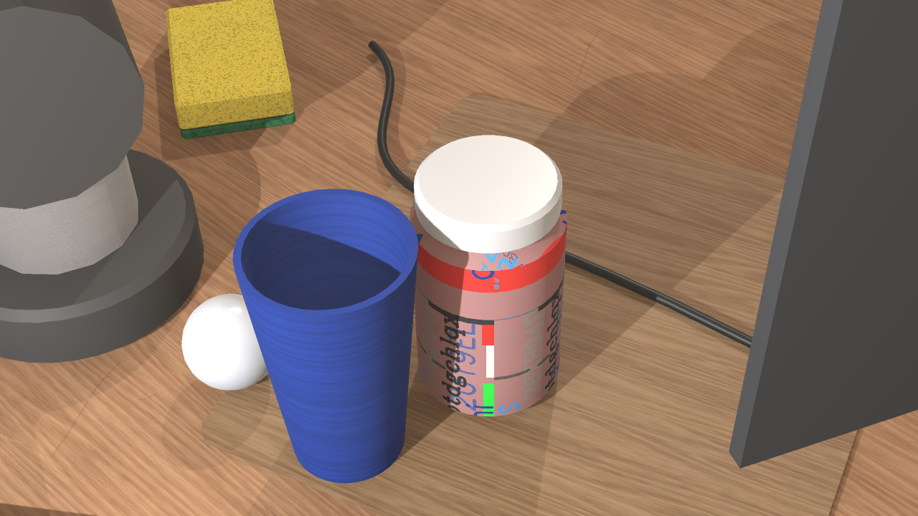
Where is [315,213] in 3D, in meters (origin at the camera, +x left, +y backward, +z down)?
(0.057, -0.507, -0.018)

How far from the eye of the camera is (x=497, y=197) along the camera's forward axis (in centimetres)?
49.6

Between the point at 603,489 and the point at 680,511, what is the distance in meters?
0.033

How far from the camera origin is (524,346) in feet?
1.741

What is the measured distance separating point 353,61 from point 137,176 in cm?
17.8

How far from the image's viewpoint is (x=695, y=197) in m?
0.667

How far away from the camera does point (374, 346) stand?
0.477m

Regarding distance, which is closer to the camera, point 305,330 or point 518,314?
point 305,330

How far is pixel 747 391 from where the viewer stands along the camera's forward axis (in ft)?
1.421

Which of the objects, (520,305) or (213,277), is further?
(213,277)

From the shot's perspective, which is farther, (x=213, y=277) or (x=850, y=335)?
(x=213, y=277)

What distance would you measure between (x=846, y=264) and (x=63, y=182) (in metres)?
0.320

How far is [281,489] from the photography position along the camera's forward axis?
541mm

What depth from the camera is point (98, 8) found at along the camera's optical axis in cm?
51.5

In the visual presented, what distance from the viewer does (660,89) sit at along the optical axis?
740 millimetres

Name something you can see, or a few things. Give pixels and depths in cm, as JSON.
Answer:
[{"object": "sponge", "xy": [228, 68], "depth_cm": 71.9}, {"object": "cup", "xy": [338, 350], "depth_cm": 47.0}]

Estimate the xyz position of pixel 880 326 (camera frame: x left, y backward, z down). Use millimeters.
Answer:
(-140, -427, 23)

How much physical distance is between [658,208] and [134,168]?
266 mm
